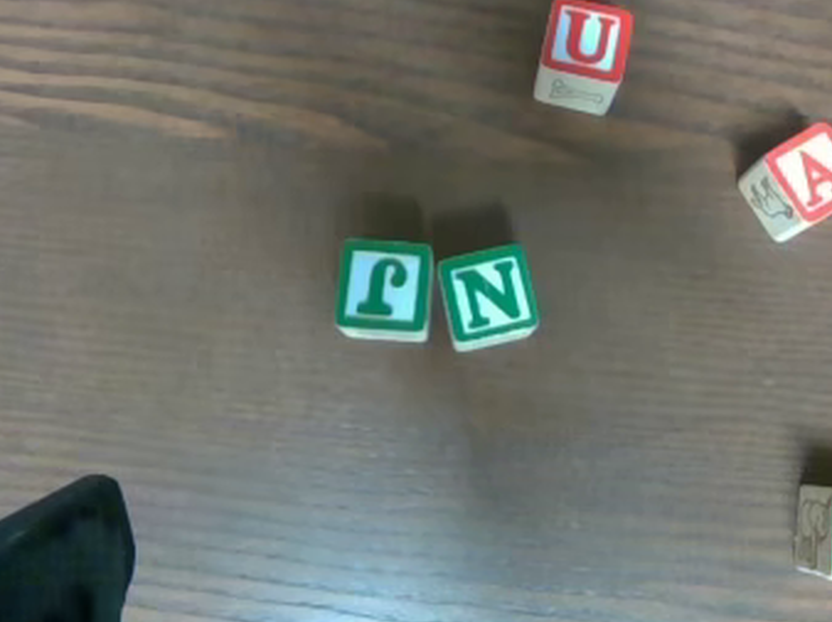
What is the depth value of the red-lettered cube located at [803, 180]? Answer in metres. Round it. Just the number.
0.29

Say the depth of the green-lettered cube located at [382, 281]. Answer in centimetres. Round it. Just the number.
27

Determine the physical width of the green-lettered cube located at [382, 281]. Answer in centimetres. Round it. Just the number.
3

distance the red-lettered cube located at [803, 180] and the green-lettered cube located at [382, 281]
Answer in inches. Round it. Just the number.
6

